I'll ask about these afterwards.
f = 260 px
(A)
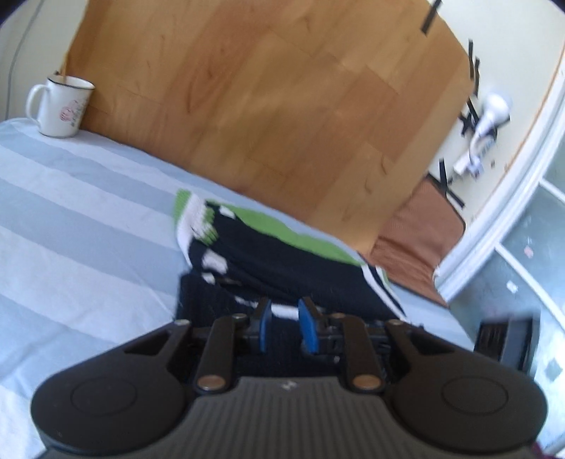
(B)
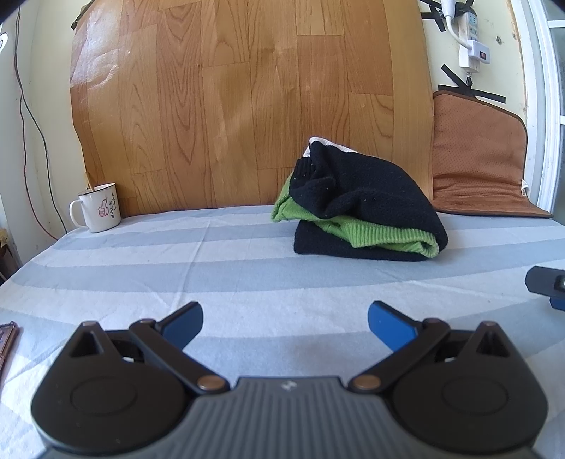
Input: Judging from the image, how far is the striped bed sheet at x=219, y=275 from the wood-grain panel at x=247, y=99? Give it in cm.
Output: Just about 32.9 centimeters.
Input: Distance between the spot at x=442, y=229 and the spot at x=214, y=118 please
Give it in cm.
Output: I'd say 41.0 centimeters.
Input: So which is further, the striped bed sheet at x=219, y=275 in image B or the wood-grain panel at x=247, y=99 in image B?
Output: The wood-grain panel is the farther one.
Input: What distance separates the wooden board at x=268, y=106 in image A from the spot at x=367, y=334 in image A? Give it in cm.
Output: Roughly 40.4 centimeters in a straight line.
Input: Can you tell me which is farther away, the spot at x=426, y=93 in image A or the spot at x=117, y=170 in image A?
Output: The farther one is the spot at x=426, y=93 in image A.
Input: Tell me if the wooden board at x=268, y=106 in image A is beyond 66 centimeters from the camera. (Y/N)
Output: N.
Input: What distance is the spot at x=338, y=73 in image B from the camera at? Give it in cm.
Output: Around 40.2 centimeters.
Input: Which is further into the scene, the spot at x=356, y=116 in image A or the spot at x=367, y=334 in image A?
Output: The spot at x=356, y=116 in image A is the more distant one.
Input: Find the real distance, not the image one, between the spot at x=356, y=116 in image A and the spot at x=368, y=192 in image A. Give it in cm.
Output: Just about 16.8 centimeters.
